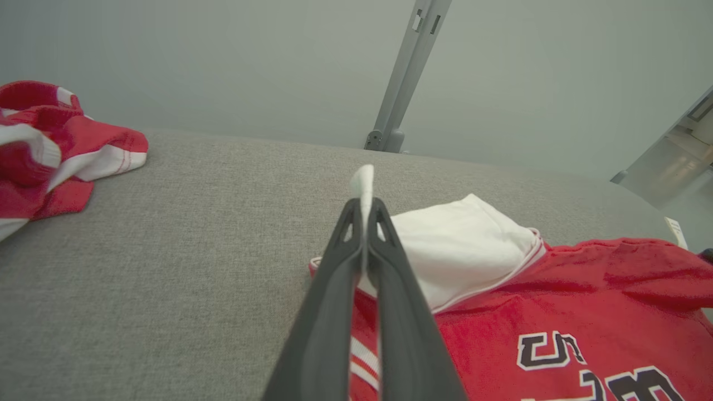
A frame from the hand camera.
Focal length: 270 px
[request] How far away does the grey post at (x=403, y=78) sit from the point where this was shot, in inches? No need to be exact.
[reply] 21 inches
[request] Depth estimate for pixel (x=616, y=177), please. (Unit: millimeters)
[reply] 892 millimeters
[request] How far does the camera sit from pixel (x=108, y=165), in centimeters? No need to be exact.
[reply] 20 centimeters
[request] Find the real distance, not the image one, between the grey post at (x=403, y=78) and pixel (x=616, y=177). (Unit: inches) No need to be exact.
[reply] 35 inches
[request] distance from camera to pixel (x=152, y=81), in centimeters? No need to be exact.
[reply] 44 centimeters
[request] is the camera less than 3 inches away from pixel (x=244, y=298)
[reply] nope
